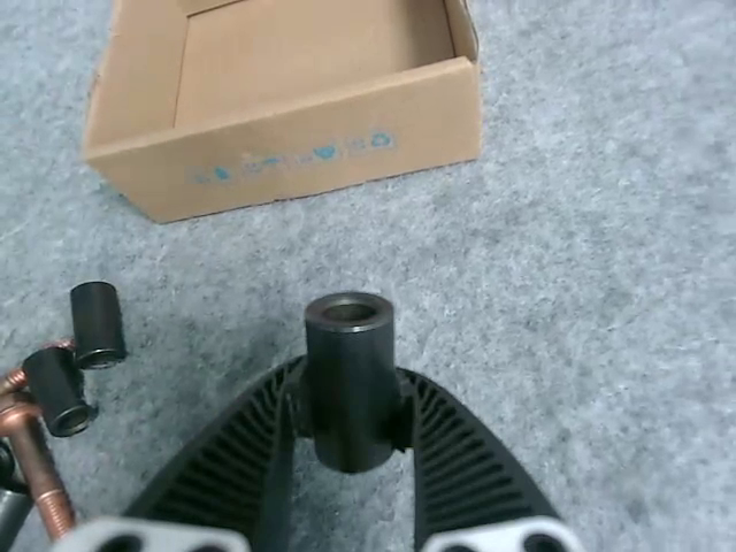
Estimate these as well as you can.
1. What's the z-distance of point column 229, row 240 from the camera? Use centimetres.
22.9 cm.
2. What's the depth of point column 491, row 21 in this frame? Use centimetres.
25.4 cm.
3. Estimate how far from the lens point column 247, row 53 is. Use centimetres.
28.0 cm.
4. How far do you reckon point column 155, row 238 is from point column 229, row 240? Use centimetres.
3.8 cm.
